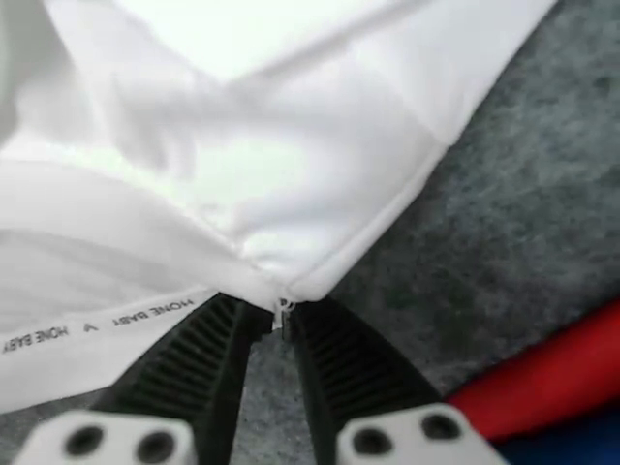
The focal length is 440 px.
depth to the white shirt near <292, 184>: 9.3 cm
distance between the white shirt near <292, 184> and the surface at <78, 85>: 4.8 cm
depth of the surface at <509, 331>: 11.3 cm
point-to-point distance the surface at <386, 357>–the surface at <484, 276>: 3.3 cm
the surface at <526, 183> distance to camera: 9.0 cm
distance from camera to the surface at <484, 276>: 10.5 cm
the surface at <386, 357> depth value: 9.2 cm
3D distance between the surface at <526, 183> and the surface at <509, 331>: 4.3 cm
